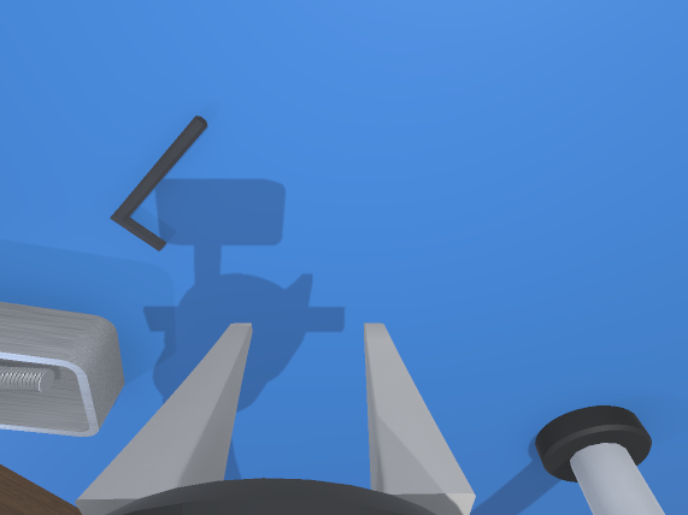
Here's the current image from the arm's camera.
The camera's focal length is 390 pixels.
<question>The tray at [27, 342] is how far from the hex key at [152, 182]? No need to be exact.</question>
<answer>Close to 134 mm.</answer>
<question>Pixel [389, 69] is how far from pixel [48, 18]? No need to be exact.</question>
<answer>Close to 150 mm.</answer>
<question>Pixel [568, 88] is how far from pixel [439, 326]? No need to be exact.</question>
<answer>Close to 165 mm.</answer>
<question>Pixel [390, 64] is how far from pixel [134, 407]? No need to be exact.</question>
<answer>Close to 325 mm.</answer>
<question>how much behind the hex key at [152, 182] is the tray at [27, 342]
No need to be exact.</question>
<answer>Roughly 38 mm.</answer>
